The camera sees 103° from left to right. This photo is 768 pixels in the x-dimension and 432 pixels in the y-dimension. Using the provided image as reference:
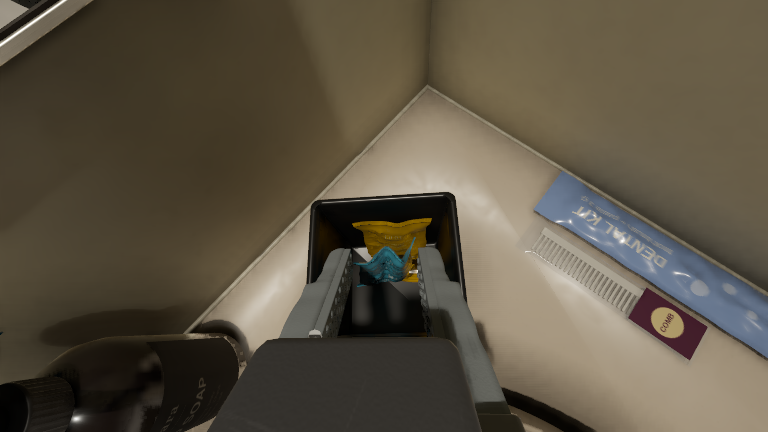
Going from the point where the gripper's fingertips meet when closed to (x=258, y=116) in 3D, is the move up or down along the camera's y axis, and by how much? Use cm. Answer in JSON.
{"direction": "up", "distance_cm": 8.3}

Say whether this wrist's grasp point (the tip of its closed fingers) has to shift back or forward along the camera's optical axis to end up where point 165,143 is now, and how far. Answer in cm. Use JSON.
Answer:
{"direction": "back", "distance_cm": 1.8}

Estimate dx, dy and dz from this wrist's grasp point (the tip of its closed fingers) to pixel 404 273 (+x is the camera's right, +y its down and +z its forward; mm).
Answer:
(13, 14, 42)

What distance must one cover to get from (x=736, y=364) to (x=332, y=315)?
11.62 inches

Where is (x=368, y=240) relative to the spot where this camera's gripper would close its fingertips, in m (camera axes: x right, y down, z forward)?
(-0.012, -0.007, 0.063)

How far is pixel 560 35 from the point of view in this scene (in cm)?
19.2

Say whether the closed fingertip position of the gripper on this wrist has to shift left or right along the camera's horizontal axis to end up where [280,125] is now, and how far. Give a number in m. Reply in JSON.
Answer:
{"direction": "left", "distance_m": 0.067}

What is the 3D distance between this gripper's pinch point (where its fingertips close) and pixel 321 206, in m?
0.05

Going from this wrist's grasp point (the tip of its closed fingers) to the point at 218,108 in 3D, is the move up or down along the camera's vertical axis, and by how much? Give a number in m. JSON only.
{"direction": "up", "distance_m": 0.080}

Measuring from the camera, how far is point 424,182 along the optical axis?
0.944 ft

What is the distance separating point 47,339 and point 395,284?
0.687 ft

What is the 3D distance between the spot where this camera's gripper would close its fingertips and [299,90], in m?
0.12

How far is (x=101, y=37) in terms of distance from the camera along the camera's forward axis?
108 mm

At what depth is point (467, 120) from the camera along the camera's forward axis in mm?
305

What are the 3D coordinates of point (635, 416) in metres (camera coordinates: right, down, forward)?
(0.174, 0.138, 0.214)

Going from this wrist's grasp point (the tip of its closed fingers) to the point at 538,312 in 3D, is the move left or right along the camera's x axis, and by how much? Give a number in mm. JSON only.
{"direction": "right", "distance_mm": 120}

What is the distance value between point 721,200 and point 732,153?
0.136 feet

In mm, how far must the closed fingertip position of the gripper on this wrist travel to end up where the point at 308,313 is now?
65

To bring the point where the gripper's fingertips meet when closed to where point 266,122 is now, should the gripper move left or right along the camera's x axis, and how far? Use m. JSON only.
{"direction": "left", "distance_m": 0.072}

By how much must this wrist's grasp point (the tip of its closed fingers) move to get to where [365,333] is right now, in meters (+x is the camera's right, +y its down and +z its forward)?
(-0.015, 0.067, 0.076)
